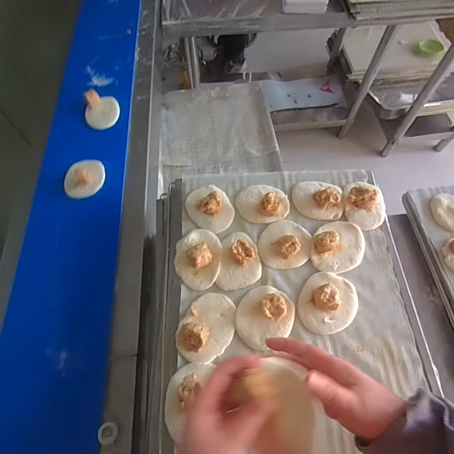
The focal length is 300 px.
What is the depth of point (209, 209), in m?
0.54
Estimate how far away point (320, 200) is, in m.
0.54
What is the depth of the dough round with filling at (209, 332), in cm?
45.9
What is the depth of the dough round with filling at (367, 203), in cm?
55.2
